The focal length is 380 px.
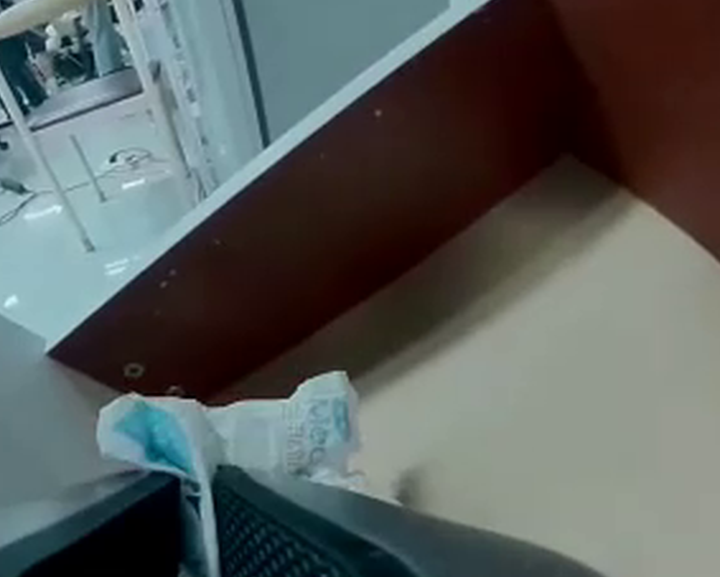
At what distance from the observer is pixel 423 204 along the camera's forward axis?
18.8 centimetres

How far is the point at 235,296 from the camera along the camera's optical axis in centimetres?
17.1

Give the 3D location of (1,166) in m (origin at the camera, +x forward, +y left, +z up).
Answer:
(1.444, 1.929, 0.726)

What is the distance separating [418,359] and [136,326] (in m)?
0.133

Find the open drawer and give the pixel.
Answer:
(614,405)

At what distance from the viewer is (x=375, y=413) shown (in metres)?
0.180

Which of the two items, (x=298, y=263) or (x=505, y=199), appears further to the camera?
(x=505, y=199)

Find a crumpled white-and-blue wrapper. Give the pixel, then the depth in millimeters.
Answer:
(270, 435), 117 millimeters

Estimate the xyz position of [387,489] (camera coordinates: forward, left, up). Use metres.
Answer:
(0.160, -0.016, -0.084)

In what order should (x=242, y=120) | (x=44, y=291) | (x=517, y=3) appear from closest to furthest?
1. (x=517, y=3)
2. (x=242, y=120)
3. (x=44, y=291)

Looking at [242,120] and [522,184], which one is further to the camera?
[242,120]

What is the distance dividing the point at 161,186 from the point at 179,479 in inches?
53.59

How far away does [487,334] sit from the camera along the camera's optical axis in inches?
7.12

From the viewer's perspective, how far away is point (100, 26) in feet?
5.969

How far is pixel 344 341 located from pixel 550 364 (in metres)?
0.097

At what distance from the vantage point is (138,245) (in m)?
1.012

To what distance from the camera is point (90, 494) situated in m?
0.071

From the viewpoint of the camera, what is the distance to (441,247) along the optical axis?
0.702 feet

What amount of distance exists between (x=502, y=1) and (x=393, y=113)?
0.213 ft
